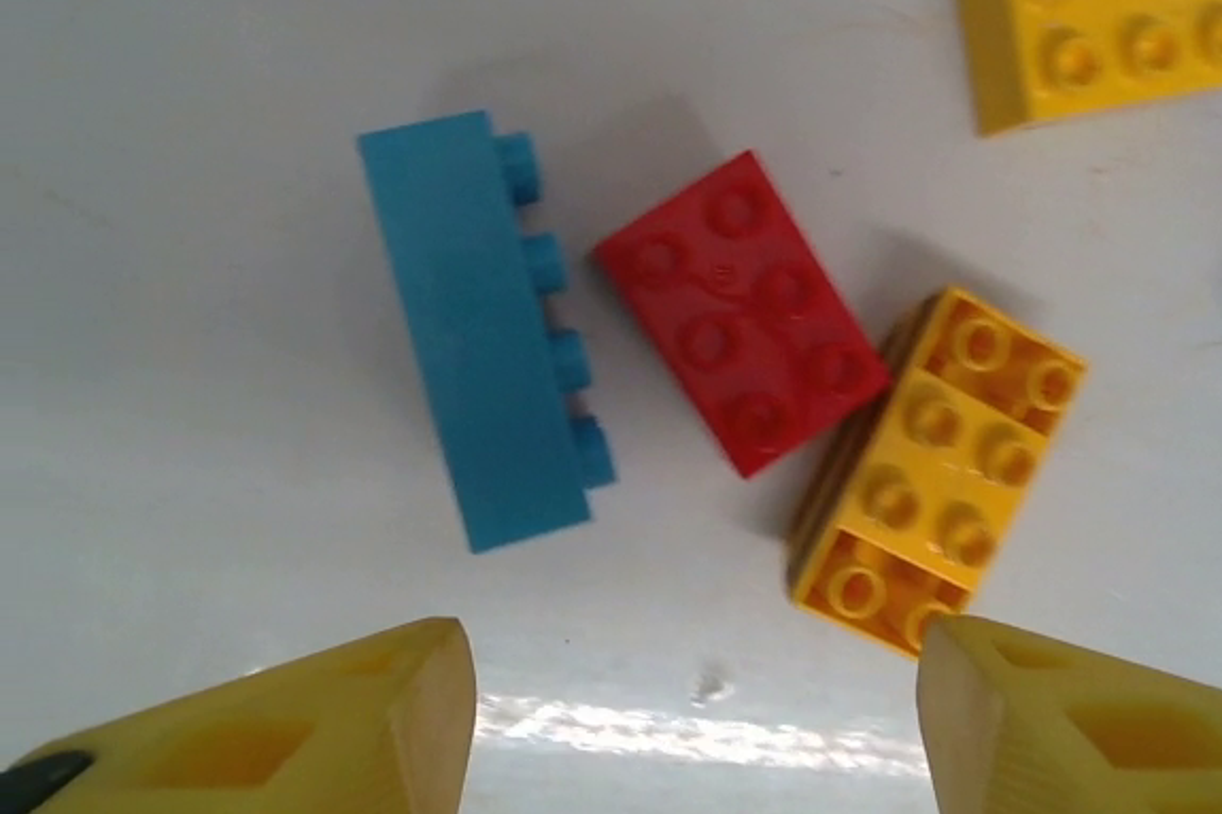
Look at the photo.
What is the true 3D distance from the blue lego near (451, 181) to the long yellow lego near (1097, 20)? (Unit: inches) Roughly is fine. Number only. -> 5
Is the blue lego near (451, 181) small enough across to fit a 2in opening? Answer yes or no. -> Yes.
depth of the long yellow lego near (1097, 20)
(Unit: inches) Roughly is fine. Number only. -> 6
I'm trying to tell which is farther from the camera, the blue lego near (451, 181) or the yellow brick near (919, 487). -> yellow brick
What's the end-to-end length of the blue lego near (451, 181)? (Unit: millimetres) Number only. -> 63
